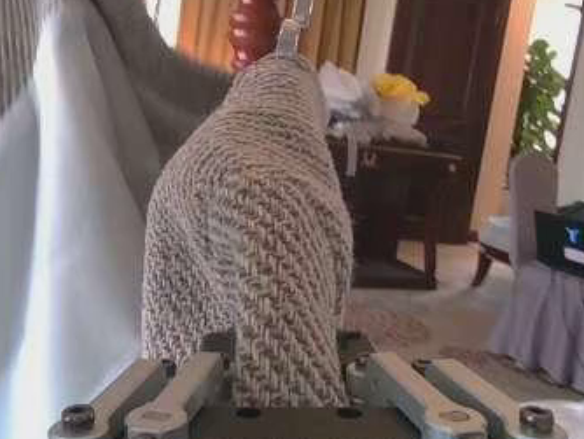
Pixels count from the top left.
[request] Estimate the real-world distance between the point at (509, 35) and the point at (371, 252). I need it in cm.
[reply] I get 232.1 centimetres.
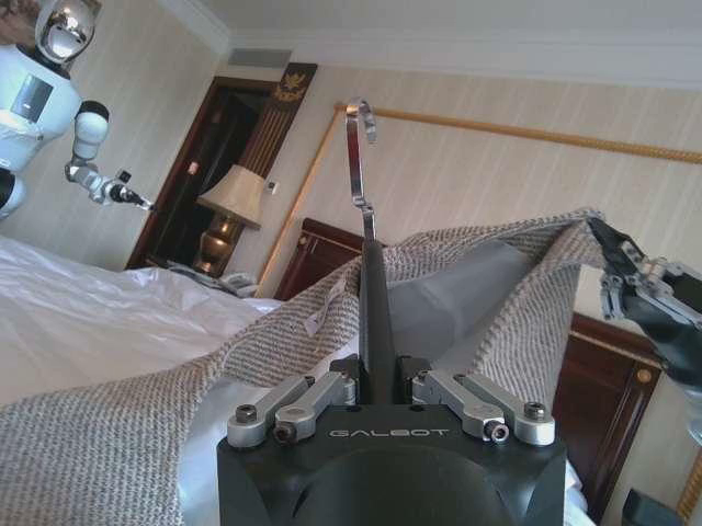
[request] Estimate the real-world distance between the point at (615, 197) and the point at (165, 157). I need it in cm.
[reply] I get 336.5 centimetres.
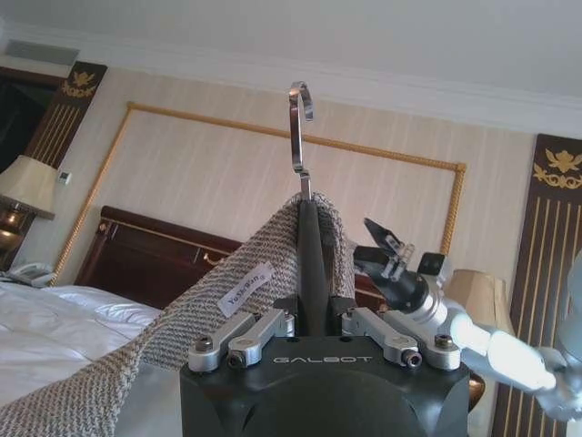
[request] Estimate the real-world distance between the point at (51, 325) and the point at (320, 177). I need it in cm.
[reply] I get 160.5 centimetres.
